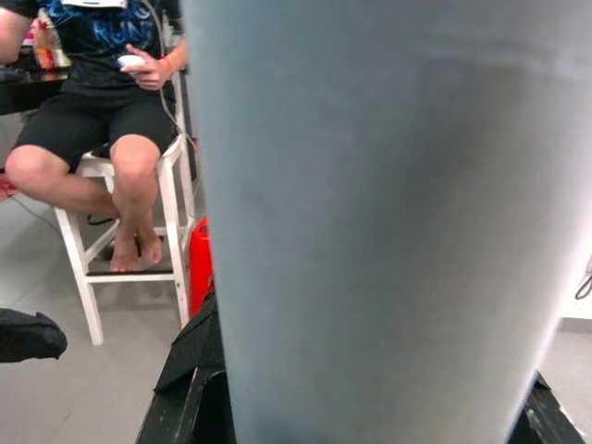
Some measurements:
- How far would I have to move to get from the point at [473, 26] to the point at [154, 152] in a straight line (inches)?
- About 43.3 in, straight-line.
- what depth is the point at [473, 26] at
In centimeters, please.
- Looks like 4.9 cm.
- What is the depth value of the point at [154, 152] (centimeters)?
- It's 105.3 cm away.
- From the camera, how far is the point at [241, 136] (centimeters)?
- The depth is 5.7 cm.
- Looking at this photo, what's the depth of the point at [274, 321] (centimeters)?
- It's about 6.1 cm away.
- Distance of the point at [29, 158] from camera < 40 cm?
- no
